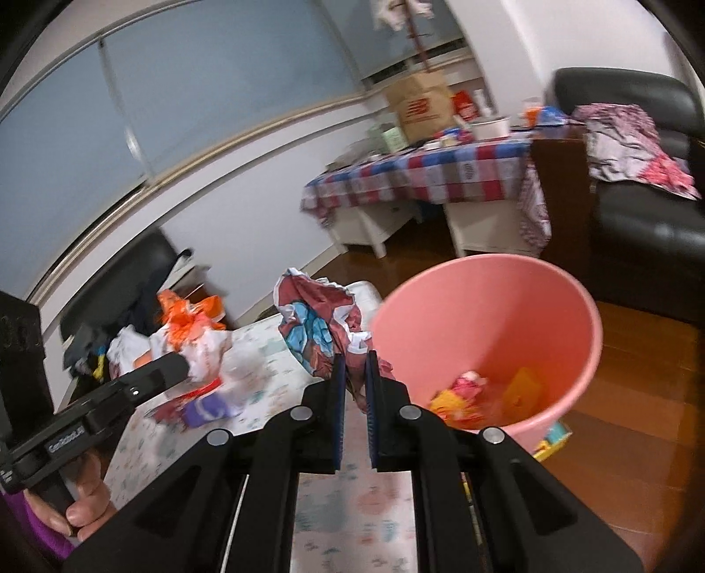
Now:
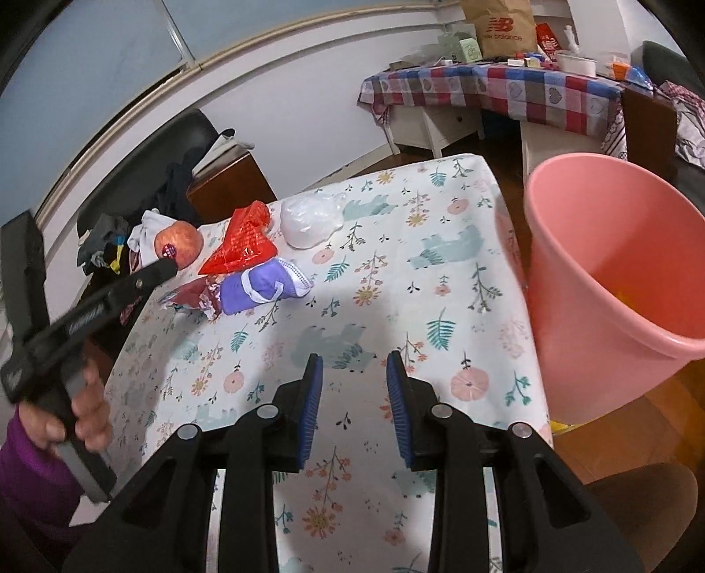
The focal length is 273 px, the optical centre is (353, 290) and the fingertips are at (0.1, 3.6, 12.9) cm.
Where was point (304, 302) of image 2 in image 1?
[238, 419]
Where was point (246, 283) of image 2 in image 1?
[201, 407]
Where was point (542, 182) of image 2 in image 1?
[397, 306]
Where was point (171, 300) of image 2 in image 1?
[152, 417]
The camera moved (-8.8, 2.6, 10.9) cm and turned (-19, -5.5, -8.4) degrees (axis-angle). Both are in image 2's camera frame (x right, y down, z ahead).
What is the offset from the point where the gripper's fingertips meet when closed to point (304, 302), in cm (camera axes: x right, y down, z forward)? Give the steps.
In image 1: (238, 419)
Lens distortion: too large to triangulate
Depth by eye: about 24.0 cm
Right of the camera = (x - centre x) * depth / focal length = (304 - 353) * 24.0 / 273 = -4.3 cm
Down from the camera = (y - centre y) * depth / focal length = (302 - 290) * 24.0 / 273 = 1.1 cm
Offset = (right, down, depth) - fingertips = (-4.3, 1.1, 24.0) - (0.1, 3.6, 12.9) = (-4.4, -2.5, 11.1) cm
Between the fingers? no
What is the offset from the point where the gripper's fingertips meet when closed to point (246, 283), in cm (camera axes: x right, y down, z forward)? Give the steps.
In image 1: (201, 407)
Lens distortion: too large to triangulate
Depth by eye: about 23.6 cm
Right of the camera: about -9.8 cm
Down from the camera: about -0.7 cm
Offset = (right, down, depth) - fingertips = (-9.8, -0.7, 23.6) - (0.1, 3.6, 12.9) = (-9.9, -4.3, 10.7) cm
Between the fingers? no
